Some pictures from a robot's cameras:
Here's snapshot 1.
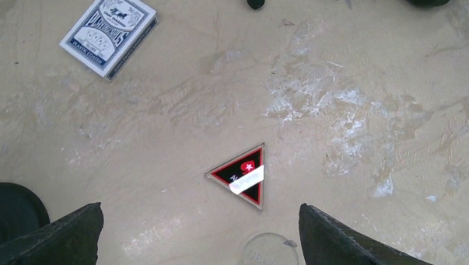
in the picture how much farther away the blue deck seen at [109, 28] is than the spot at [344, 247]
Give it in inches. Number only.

10.4

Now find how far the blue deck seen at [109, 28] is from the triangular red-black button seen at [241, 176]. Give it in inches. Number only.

8.4

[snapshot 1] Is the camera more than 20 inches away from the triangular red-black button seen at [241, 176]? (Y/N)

N

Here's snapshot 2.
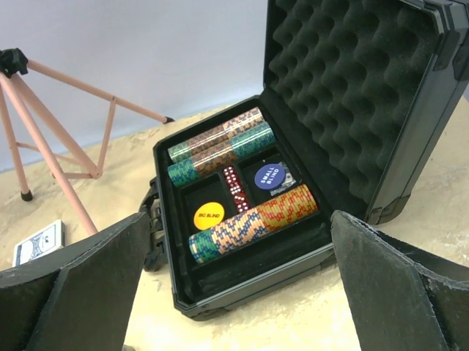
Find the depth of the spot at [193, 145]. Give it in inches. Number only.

21.1

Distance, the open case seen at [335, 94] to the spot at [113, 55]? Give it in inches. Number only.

18.1

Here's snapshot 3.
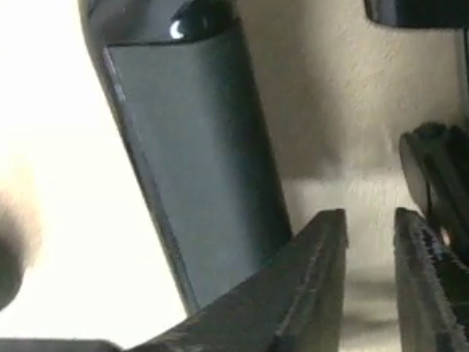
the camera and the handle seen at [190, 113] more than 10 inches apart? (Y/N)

N

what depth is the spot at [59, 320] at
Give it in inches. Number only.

7.3

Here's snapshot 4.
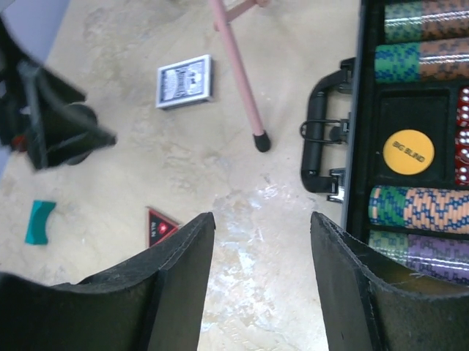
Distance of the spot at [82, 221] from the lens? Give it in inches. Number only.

21.6

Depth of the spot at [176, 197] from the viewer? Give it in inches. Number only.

18.3

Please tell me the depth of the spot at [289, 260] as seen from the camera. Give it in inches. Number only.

14.5

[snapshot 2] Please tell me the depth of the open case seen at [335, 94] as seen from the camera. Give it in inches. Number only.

14.0

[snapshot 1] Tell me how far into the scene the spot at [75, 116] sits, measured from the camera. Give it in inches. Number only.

14.1

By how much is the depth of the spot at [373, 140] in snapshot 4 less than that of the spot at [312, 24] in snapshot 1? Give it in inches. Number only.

2.1

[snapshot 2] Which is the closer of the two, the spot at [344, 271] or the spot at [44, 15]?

spot at [344, 271]

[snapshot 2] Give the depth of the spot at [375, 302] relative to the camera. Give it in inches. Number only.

3.9

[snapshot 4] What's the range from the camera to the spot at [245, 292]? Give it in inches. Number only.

15.3

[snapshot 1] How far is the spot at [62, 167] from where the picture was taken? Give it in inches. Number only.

13.6

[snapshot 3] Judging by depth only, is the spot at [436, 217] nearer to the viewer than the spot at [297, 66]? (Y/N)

Y

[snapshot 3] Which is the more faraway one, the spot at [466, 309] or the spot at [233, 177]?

spot at [233, 177]

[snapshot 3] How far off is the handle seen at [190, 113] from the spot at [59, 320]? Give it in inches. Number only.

3.5

